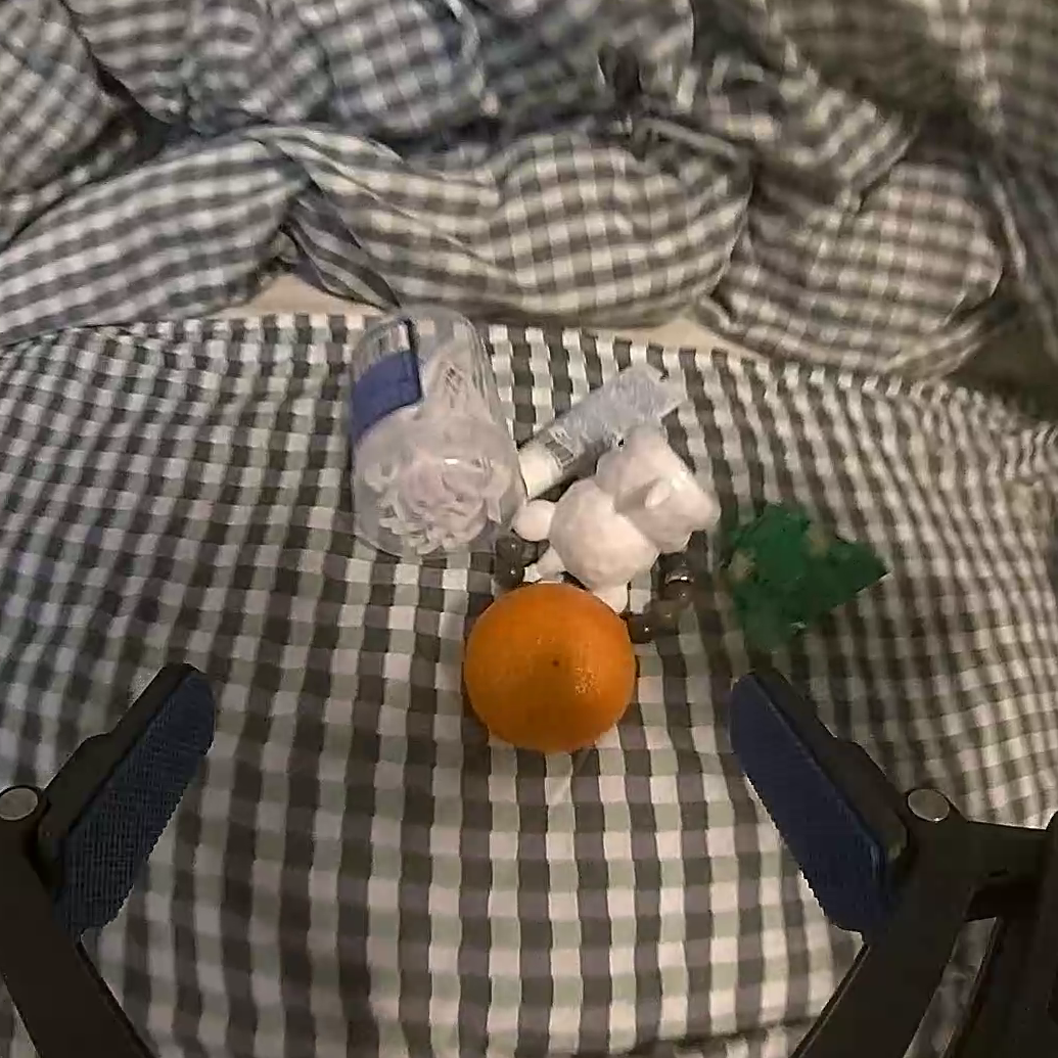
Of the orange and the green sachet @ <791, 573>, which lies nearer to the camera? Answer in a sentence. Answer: I'd say the orange.
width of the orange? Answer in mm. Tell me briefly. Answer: Roughly 54 mm.
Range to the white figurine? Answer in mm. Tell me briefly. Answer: About 217 mm.
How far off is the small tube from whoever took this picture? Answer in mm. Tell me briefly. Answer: 302 mm, roughly.
